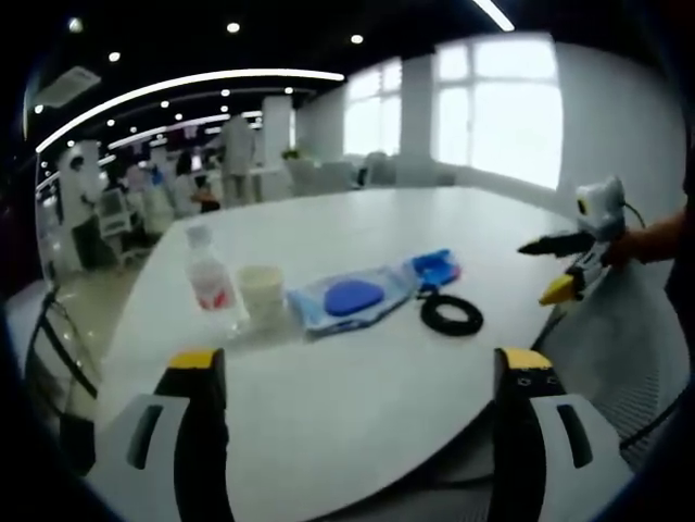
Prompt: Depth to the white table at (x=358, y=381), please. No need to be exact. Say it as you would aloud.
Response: Ten inches

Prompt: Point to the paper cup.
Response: (x=262, y=294)

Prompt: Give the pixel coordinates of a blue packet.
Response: (x=437, y=264)

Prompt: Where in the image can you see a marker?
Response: Not in view

